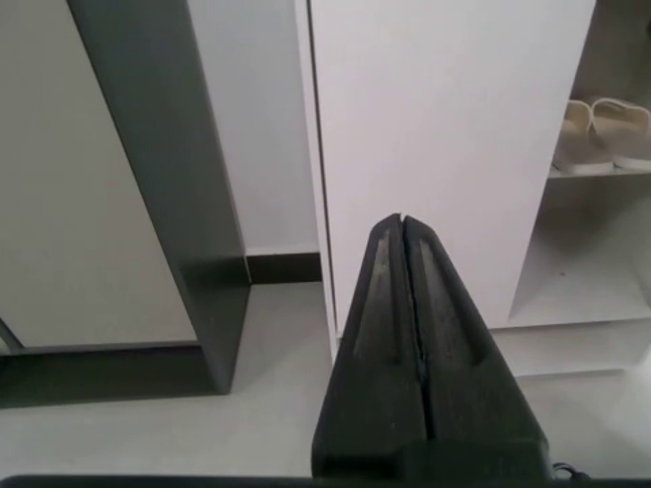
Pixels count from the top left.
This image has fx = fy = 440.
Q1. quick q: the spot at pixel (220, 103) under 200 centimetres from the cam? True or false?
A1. true

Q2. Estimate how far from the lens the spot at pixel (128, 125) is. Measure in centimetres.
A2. 47.9 centimetres

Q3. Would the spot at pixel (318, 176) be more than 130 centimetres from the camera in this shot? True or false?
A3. false

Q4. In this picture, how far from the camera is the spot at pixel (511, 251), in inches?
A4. 22.4 inches

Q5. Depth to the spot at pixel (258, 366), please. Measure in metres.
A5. 0.795 metres

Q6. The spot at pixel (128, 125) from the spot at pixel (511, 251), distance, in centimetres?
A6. 48.1 centimetres

